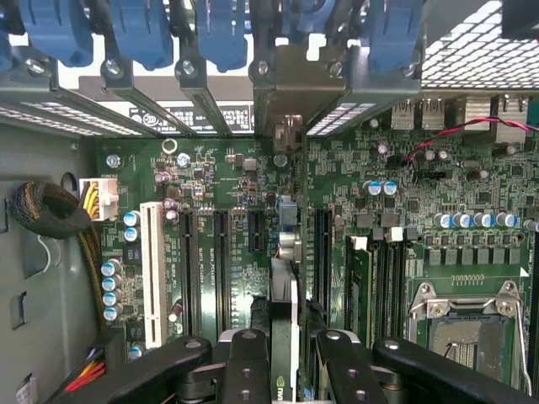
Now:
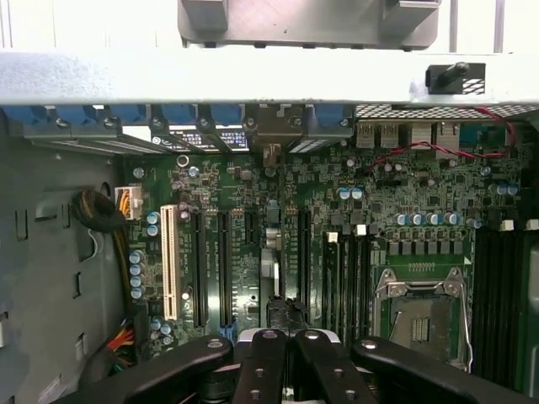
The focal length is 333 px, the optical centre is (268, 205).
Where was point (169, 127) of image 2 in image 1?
[132, 74]
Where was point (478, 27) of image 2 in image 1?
out of view
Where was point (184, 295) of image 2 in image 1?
[171, 316]
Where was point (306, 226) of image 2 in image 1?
[325, 229]
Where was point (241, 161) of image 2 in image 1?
[243, 146]
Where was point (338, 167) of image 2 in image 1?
[365, 155]
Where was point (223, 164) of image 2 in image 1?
[221, 150]
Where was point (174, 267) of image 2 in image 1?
[158, 280]
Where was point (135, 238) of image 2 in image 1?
[109, 244]
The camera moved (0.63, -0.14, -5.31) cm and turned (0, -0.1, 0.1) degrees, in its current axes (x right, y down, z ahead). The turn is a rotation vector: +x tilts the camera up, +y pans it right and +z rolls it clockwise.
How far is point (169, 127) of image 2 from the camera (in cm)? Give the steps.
In image 1: (132, 74)
Lens distortion: small
Without the rotation = (132, 74) rotated by (0, 0.1, -0.1) degrees = (132, 74)
Disparity in y = 74 - 127 = -53 px
Pixels from centre = 74 - 205 = -131 px
Depth = (focal length * move down - pixels from centre * move ahead) / disparity = (333 * (-0.14) - (-131) * (-5.31)) / (-53) = (-46.62 - 695.61) / (-53) = -742.23 / (-53) = 14.0 cm
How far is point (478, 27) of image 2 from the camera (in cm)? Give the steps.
In image 1: out of view, so can't triangulate
Estimated depth: about 27.2 cm
